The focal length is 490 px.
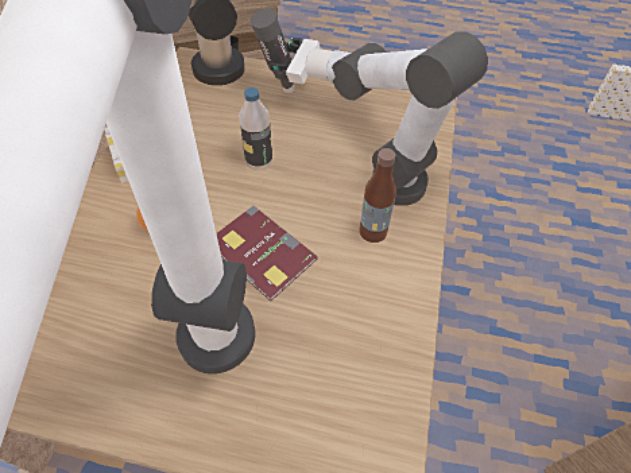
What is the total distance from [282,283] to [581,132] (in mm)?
1929

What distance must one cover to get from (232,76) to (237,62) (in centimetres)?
4.7

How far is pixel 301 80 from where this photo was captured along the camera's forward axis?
111.6 centimetres

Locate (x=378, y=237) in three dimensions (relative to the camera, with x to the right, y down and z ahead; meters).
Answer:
(0.130, 0.002, 1.001)

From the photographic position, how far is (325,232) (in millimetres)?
1029

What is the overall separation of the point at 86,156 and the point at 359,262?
0.721 metres

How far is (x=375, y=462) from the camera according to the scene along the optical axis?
2.550 ft

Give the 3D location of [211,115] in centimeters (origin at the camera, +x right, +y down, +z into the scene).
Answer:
(-26.7, -31.1, 123.7)

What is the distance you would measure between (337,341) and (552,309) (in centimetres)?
113.6

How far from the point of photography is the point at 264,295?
94.1 cm

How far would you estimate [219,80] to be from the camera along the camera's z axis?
4.228ft

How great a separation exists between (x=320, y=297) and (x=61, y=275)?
0.504 m

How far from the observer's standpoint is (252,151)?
3.537ft

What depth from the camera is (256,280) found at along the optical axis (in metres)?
0.946

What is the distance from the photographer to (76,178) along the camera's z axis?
0.304 metres

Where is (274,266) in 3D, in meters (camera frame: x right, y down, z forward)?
(-0.080, 0.058, 0.965)

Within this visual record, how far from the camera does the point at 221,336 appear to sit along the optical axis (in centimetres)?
81.1
